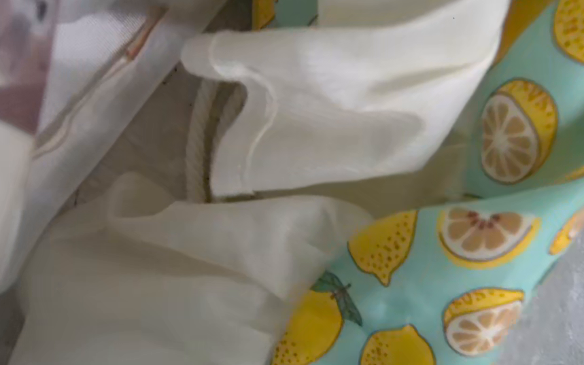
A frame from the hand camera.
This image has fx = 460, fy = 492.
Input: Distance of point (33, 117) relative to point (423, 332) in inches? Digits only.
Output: 3.4
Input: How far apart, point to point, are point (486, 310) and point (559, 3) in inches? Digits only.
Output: 2.5
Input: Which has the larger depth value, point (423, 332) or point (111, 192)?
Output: point (111, 192)
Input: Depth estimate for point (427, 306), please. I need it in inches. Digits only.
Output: 3.9
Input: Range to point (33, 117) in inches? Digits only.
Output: 3.2
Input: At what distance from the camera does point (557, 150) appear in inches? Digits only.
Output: 3.8
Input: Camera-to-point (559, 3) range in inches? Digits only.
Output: 3.9
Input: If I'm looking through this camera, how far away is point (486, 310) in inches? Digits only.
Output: 3.7
